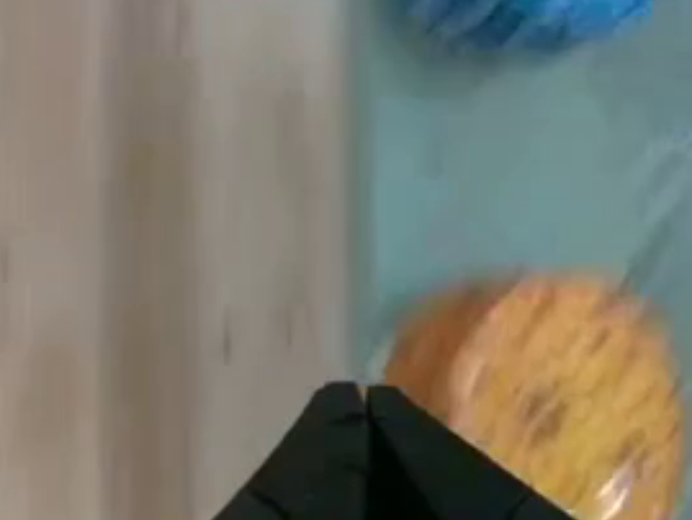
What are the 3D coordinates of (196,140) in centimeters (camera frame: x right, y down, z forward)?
(-5.6, -4.4, 30.8)

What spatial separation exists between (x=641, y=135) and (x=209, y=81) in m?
0.156

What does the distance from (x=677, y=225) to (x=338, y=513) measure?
19.1 cm

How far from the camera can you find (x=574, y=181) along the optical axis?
221mm

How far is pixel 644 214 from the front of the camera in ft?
0.759

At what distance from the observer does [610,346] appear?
0.549 feet

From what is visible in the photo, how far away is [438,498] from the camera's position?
0.243 ft

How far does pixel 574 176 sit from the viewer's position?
0.222 metres

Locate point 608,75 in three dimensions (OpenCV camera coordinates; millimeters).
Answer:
(69, -49, 228)

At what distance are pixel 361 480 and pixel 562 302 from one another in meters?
0.096

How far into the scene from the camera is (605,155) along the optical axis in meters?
0.227

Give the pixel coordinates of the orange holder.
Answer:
(538,400)

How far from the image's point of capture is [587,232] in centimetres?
22.2

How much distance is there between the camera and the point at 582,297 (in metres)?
0.167
